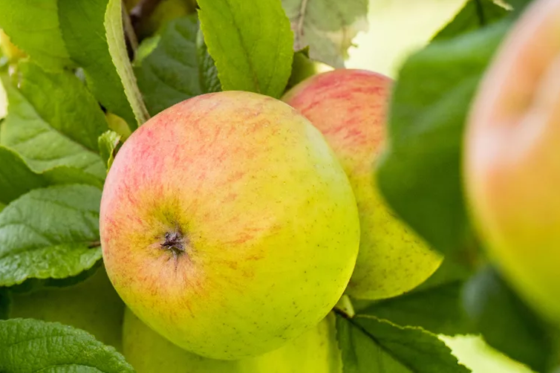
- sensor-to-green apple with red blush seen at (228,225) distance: 0.344 m.
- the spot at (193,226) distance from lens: 0.351 m.
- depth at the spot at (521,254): 0.214 m.
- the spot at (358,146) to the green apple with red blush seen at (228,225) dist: 0.072 m.
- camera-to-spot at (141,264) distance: 0.365 m.
